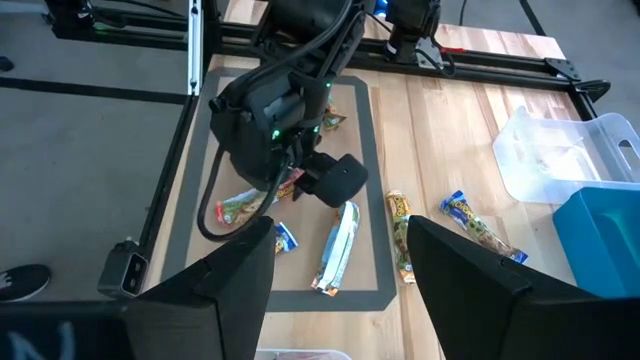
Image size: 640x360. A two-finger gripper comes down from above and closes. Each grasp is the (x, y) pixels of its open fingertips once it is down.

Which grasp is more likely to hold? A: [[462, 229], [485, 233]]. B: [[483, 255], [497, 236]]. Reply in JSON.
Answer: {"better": "B", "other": "finger_hits_object"}

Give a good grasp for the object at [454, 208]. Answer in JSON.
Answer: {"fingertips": [[455, 237], [490, 224]]}

